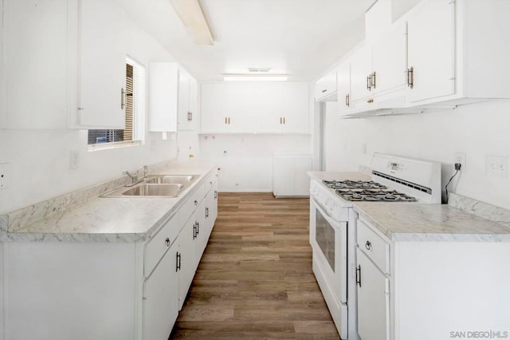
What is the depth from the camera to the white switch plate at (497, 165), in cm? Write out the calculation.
Edge pixels: (486, 166), (509, 166)
Real size across the line of sight: about 12.3 cm
Size in pixels = 509 - 486 = 23 px
Focal length: about 300 px
Depth = focal length * real size / size in pixels = 300 * 12.3 / 23 = 160.4 cm
